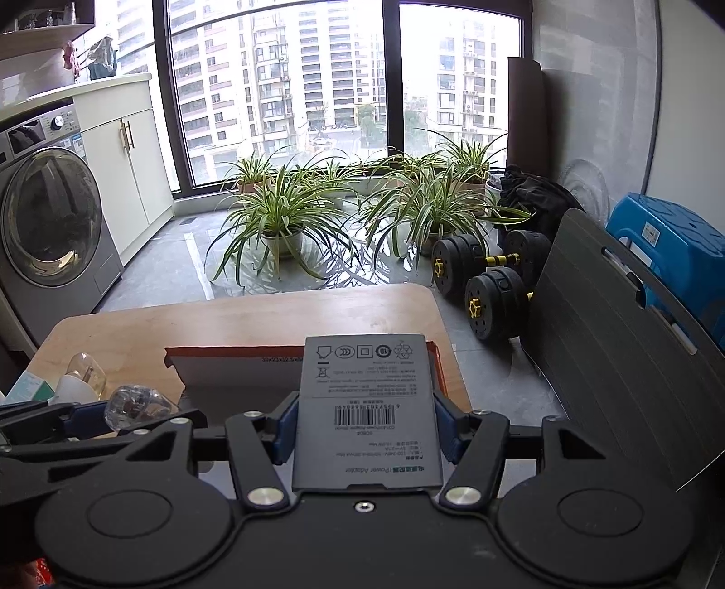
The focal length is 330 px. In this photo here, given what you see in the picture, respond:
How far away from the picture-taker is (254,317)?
35.3cm

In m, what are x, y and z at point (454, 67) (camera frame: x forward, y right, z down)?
(1.277, 0.432, -1.223)

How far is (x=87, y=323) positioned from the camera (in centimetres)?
36.5

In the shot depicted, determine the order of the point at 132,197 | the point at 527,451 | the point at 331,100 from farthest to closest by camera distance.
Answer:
the point at 331,100 > the point at 132,197 > the point at 527,451

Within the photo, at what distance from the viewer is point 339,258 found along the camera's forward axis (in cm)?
113.3

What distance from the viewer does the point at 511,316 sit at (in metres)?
0.724

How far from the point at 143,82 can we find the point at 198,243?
0.959 metres

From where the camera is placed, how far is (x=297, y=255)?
1027mm

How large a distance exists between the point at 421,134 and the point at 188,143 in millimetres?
1256

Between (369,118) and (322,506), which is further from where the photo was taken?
(369,118)

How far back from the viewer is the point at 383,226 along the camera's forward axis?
105.1 cm

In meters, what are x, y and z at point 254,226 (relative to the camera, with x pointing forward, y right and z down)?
(1.039, -0.362, -0.299)

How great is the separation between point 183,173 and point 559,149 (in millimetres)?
1916

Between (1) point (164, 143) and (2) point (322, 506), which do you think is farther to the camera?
(1) point (164, 143)

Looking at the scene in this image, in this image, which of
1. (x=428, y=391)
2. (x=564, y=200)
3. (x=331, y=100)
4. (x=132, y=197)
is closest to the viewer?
(x=428, y=391)

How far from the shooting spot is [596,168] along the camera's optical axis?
959 millimetres

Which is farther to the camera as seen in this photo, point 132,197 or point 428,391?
point 132,197

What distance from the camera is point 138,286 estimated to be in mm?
1136

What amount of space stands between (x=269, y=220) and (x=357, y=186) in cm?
65.6

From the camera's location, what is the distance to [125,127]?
1.053 metres

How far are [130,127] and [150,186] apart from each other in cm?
34.3

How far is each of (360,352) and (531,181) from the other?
1.207 meters

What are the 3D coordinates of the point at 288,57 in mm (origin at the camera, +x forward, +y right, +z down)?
(1247, -372, -1260)
